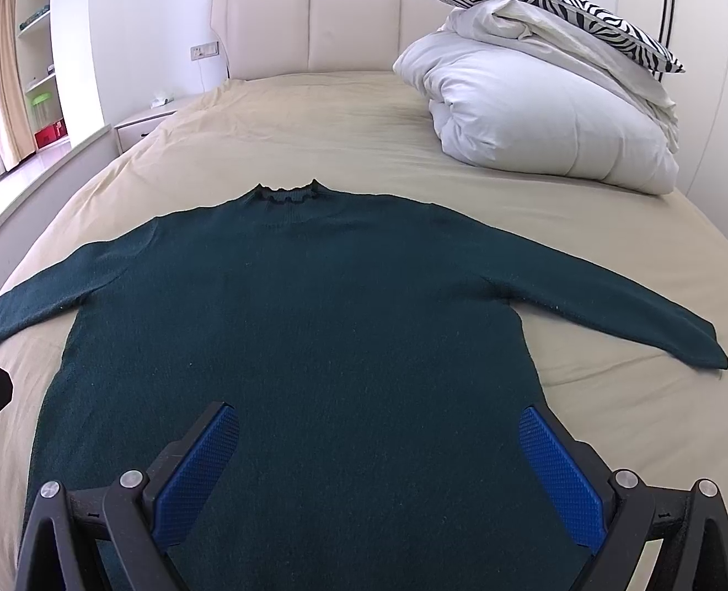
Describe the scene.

A dark green knit top is spread out on a bed with a beige sheet, with two black and blue gripper jaws in front of it. A folded white duvet and a zebra-striped item are piled near the padded headboard. A bedside cabinet and a window ledge are on the left.

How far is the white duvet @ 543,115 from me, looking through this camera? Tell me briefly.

I'd estimate 461 millimeters.

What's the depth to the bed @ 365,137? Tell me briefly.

670 millimeters.

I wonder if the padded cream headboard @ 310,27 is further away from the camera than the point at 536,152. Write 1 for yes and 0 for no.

1

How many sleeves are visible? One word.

Two

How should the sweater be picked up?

Grip a fold of the fabric gently and lift slowly so the knit doesn't snag or stretch.

